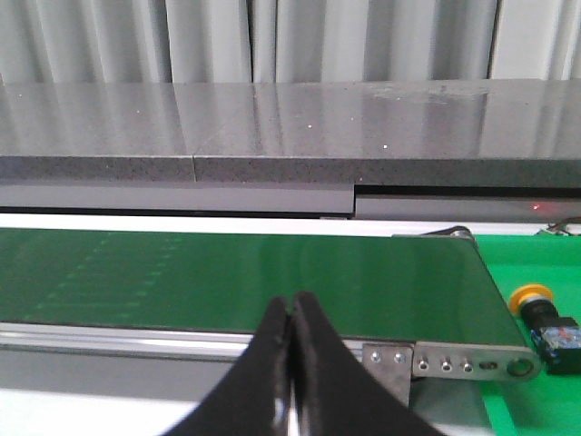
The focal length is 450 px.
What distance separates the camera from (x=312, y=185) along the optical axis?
61.8 centimetres

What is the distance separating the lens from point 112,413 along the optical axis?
344 millimetres

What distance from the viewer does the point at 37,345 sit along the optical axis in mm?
342

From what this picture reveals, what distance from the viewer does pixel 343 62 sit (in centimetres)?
118.3

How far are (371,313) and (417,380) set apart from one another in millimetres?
55

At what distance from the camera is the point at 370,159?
0.580 metres

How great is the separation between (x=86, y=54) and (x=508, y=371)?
132.4 centimetres

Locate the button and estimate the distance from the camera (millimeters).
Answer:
(545, 319), 380 millimeters

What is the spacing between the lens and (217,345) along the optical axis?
12.78 inches

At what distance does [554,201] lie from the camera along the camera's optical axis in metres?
0.596

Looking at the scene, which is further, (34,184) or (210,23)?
(210,23)

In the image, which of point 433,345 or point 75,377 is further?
point 75,377

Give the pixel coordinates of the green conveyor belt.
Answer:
[272,277]

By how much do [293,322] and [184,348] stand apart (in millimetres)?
256

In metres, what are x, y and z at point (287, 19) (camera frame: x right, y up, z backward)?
(-0.001, 0.471, -1.127)

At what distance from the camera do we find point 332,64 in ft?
3.940

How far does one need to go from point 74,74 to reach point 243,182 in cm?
93.1

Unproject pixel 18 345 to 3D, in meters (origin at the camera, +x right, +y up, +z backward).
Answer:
(-0.206, -0.106, -0.346)

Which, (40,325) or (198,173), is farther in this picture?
(198,173)
